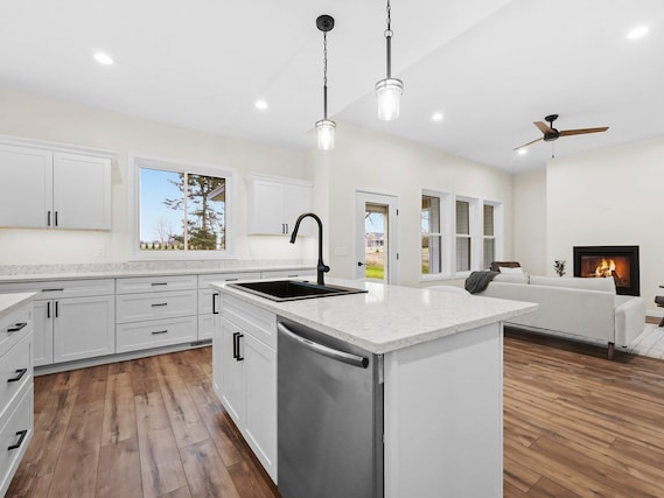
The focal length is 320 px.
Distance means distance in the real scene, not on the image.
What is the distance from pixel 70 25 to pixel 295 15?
5.46 feet

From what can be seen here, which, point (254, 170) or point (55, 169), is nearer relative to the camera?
point (55, 169)

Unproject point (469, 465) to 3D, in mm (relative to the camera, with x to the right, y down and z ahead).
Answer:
(510, 804, 1170)

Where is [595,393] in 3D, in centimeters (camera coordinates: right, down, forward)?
(207, 113, 247)

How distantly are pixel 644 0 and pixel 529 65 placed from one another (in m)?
0.87

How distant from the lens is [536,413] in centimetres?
219

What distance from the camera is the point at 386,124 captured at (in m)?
4.66

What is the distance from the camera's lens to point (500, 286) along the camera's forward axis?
3953 mm

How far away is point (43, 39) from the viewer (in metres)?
2.49

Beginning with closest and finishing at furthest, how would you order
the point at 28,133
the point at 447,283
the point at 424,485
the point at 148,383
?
the point at 424,485, the point at 148,383, the point at 28,133, the point at 447,283

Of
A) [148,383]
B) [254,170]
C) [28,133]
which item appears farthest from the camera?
[254,170]

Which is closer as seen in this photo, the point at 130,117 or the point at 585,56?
the point at 585,56

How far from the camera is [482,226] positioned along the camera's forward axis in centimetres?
677

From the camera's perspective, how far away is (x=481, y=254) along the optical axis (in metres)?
6.83

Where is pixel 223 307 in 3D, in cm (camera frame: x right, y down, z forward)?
(-73, 39, 214)

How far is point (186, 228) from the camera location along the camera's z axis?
14.1ft

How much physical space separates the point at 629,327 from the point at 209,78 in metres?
4.87

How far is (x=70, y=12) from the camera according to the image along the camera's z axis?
223cm

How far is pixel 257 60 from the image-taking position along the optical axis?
2.80 metres

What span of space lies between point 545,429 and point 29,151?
192 inches

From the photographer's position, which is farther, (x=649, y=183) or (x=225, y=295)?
(x=649, y=183)

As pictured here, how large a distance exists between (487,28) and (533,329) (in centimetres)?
368

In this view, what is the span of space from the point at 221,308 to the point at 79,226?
2306mm
